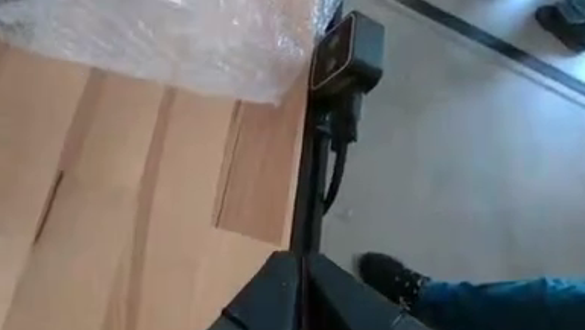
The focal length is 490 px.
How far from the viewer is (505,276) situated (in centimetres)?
145.3

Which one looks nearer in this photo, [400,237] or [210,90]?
[210,90]

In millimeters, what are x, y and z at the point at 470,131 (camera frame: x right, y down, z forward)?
(558, -103, 1604)

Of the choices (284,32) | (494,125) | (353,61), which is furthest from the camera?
(494,125)

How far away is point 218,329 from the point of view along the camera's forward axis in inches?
2.67

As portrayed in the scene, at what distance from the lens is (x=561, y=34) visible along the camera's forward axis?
2.034 metres

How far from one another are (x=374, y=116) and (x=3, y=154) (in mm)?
1267

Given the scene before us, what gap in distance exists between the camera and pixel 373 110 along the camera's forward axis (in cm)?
144.7

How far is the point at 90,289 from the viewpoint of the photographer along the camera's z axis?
9.31 inches

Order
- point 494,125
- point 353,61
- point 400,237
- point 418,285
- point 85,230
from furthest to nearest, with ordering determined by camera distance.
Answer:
point 494,125 → point 400,237 → point 418,285 → point 353,61 → point 85,230

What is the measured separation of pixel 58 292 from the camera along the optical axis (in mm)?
229

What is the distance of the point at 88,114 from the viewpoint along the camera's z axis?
269mm

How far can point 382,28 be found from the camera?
0.326 meters

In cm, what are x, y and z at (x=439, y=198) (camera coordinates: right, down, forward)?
(42.0, 9.8, 144.4)

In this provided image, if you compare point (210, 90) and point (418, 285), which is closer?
point (210, 90)

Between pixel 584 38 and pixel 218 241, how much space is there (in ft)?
7.236

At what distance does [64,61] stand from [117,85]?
0.104ft

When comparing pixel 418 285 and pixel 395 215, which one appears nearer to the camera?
pixel 418 285

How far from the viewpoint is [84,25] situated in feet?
0.943

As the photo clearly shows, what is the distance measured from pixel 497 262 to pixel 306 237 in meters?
1.316

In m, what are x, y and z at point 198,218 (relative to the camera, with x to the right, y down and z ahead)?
(-0.054, 0.030, 0.277)

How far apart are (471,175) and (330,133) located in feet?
4.328

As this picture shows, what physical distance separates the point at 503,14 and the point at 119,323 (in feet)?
6.578
